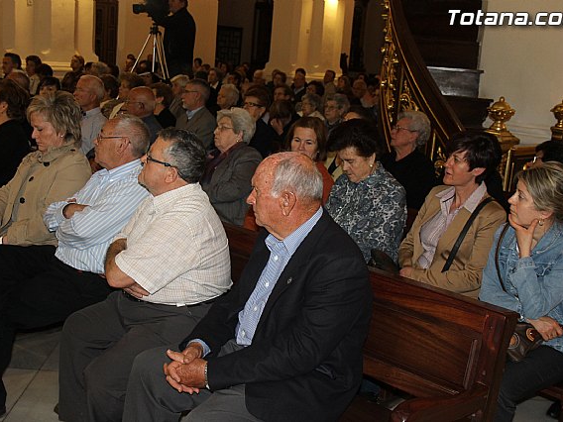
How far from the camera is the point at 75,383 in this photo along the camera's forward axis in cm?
350

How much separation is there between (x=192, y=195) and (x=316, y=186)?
2.50 feet

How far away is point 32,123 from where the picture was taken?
4358 millimetres

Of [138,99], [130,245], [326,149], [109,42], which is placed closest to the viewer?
[130,245]

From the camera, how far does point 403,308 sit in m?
3.02

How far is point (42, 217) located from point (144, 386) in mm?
1520

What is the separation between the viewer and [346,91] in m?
12.3

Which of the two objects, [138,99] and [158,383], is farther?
[138,99]

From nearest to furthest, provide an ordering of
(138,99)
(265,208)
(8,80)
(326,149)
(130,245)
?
1. (265,208)
2. (130,245)
3. (326,149)
4. (8,80)
5. (138,99)

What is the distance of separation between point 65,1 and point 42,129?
370 inches

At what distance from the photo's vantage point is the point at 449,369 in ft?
9.45

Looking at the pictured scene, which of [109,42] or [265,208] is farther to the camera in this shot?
[109,42]

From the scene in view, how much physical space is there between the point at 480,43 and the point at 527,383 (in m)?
4.52

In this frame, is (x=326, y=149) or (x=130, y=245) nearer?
(x=130, y=245)

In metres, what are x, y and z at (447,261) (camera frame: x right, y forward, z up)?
(0.79, 3.75, -0.24)

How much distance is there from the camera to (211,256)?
325cm

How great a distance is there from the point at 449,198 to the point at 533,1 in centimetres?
334

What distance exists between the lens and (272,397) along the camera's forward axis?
103 inches

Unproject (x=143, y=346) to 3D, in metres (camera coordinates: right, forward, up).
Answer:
(-0.56, 3.18, -0.55)

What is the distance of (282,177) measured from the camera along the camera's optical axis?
271 cm

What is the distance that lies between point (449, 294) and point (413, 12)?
5136mm

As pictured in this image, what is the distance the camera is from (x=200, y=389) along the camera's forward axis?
295 cm

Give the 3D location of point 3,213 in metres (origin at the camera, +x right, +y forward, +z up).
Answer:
(-1.62, 4.56, -0.01)
